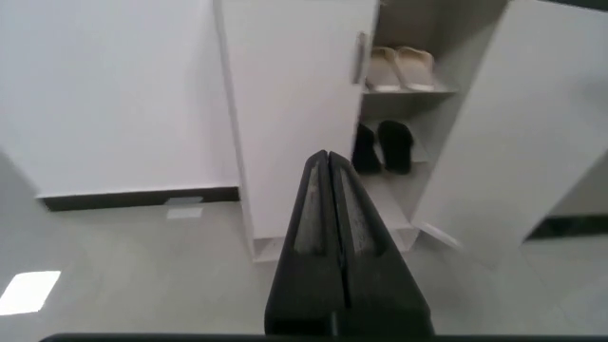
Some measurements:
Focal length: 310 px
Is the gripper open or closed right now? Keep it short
closed
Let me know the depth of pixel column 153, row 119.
89.4 cm
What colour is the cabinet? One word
White
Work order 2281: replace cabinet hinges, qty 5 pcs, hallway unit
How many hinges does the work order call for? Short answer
5 pcs
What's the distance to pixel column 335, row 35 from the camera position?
56.4 cm
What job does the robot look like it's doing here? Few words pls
opening or closing a shoe cabinet
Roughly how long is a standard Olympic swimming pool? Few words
50 metres
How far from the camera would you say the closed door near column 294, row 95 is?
64.1 cm
